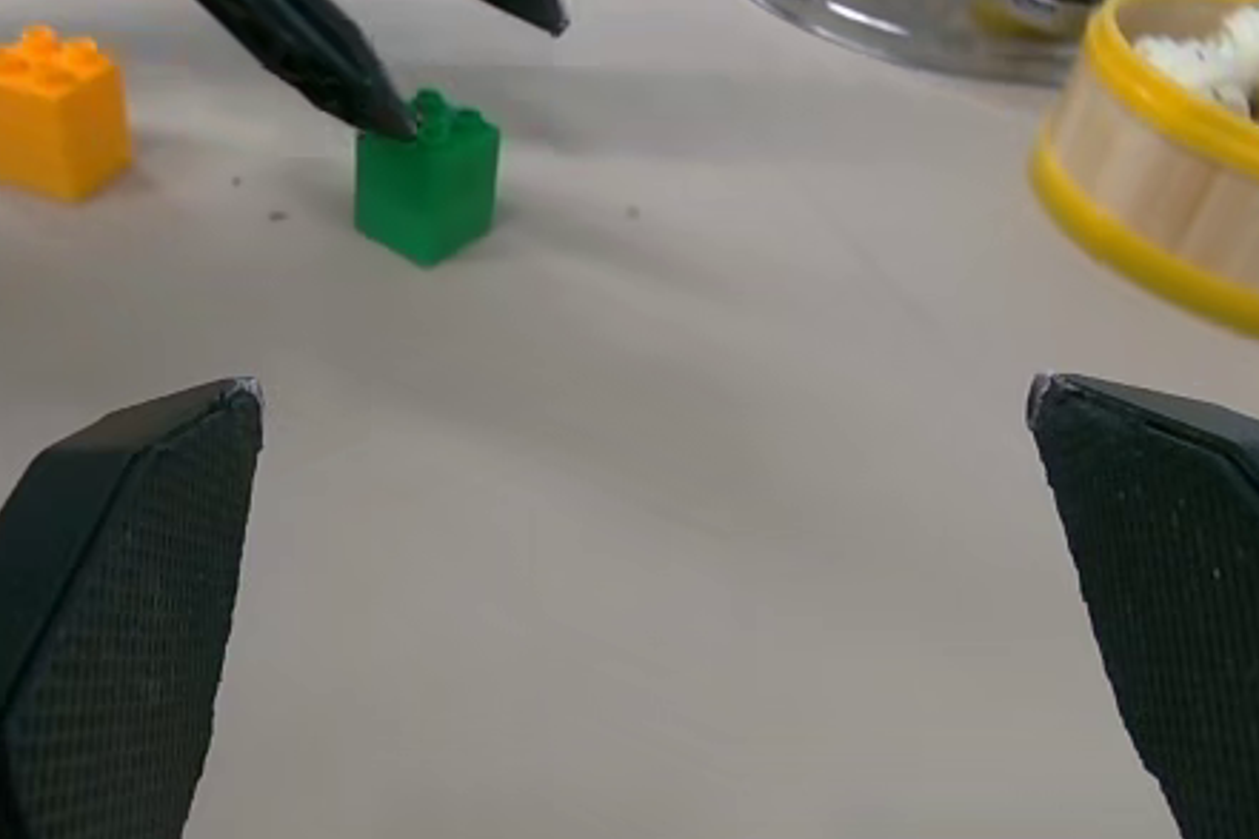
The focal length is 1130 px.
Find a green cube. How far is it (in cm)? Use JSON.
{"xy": [429, 186], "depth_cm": 32.0}
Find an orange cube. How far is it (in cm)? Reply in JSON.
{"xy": [44, 92], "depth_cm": 31.3}
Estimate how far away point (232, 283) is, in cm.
31.1
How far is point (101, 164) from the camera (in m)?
0.336
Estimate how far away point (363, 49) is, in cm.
30.5
